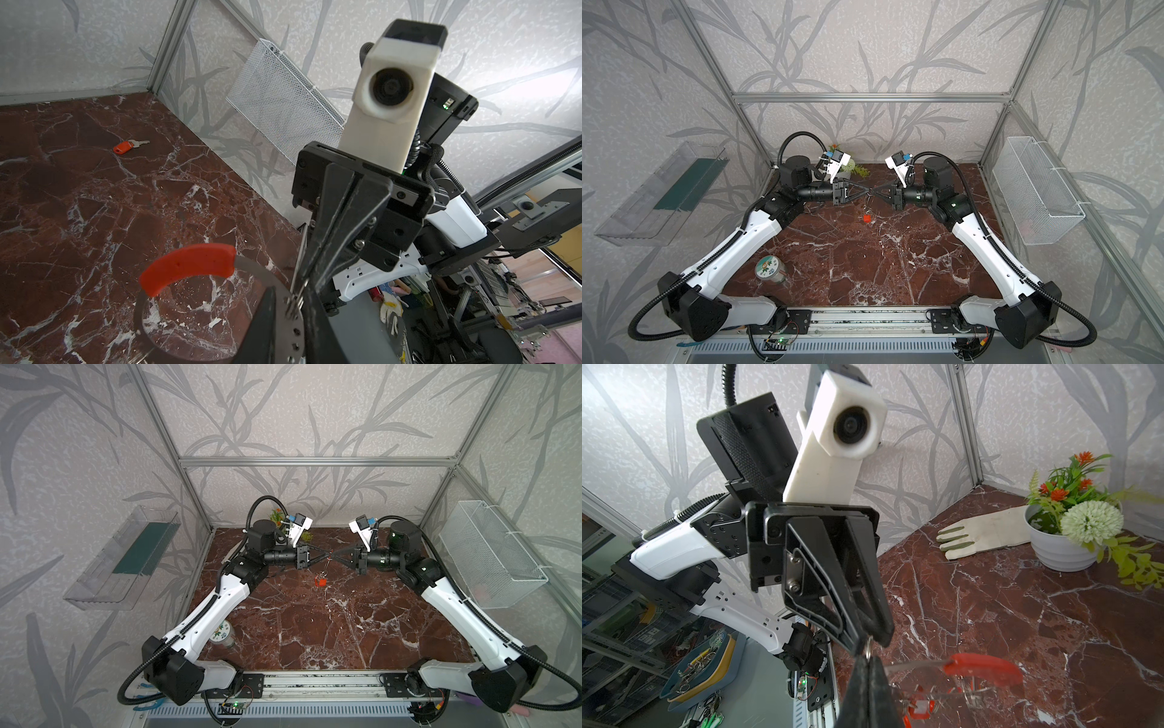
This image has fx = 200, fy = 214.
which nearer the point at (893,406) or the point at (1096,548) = point at (1096,548)
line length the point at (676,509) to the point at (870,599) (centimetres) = 74.1
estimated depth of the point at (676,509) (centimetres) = 59.3
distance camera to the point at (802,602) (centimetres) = 14.0
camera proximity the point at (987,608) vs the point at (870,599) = point at (870,599)
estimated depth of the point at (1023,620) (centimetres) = 40.4
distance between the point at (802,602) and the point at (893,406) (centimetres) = 67.4
